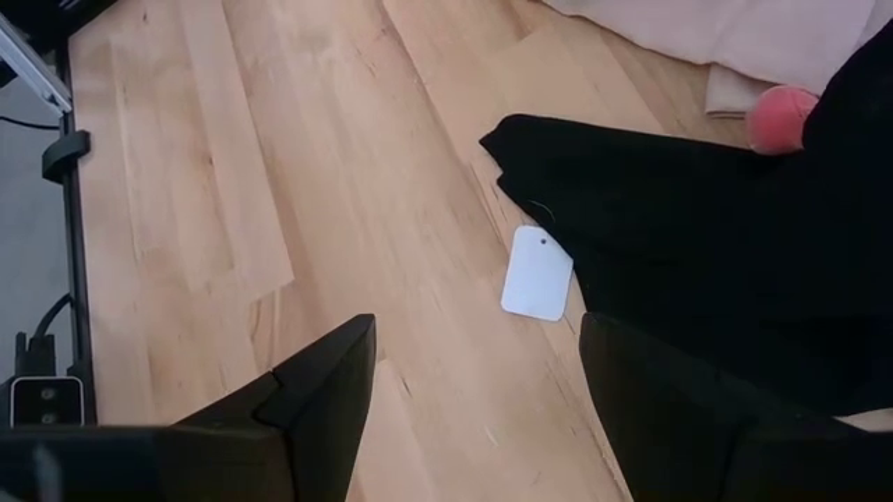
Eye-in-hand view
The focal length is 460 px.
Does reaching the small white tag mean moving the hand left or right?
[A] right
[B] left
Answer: A
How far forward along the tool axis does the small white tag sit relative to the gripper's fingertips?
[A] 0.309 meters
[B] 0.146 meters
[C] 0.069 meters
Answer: B
